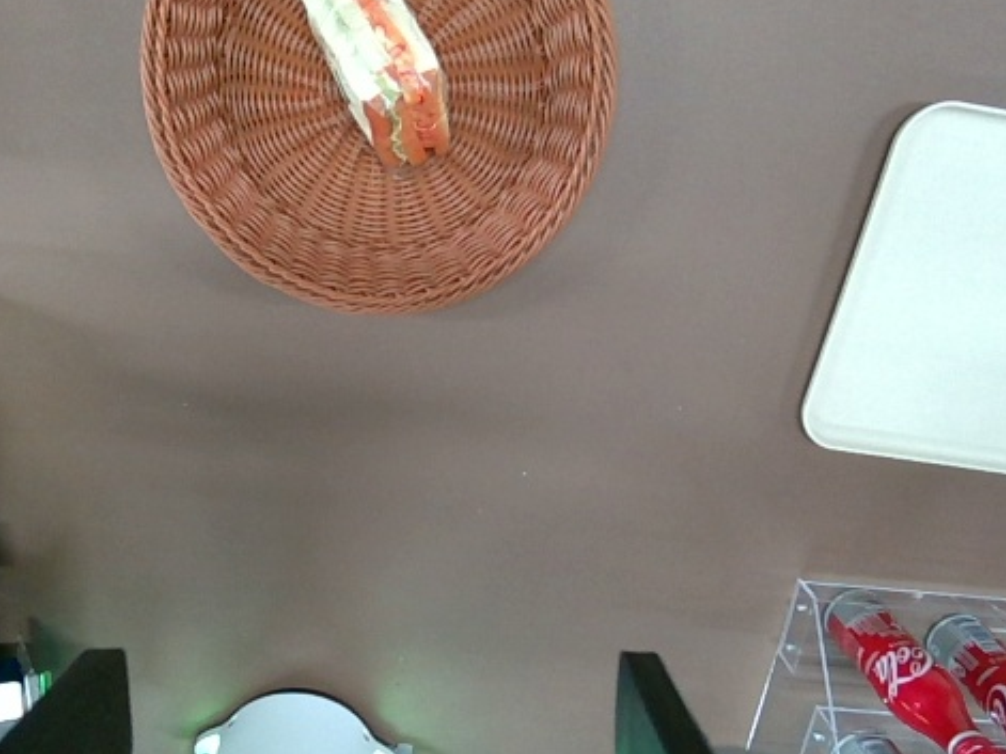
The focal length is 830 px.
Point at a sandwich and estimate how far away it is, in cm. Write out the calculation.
Location: (381, 56)
Edges: (331, 65), (418, 24)
Span in pixels = √((418 − 331)² + (65 − 24)²) = 96 px
True span ≈ 5.3 cm
Distance = focal length × true span ÷ span in pixels = 830 × 5.3 ÷ 96 = 45.8 cm
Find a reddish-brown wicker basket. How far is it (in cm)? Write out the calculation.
Location: (272, 167)
Edges: (144, 92), (614, 92)
Span in pixels = 614 − 144 = 470 px
True span ≈ 29.3 cm
Distance = focal length × true span ÷ span in pixels = 830 × 29.3 ÷ 470 = 51.7 cm
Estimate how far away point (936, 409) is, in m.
0.66
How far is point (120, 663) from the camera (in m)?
0.15
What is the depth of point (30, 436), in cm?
66.1
